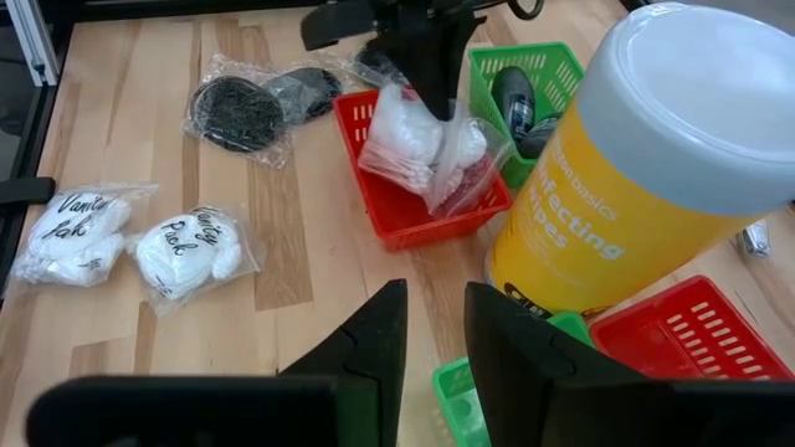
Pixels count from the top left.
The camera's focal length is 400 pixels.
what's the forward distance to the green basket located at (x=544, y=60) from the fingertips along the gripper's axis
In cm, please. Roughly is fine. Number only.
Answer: 38
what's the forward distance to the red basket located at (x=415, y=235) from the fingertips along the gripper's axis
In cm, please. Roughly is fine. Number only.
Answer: 20
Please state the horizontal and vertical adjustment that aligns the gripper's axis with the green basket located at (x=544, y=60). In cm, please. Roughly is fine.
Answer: 15 right, then 7 up
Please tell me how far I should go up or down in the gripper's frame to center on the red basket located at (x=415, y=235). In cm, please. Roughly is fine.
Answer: 6 down
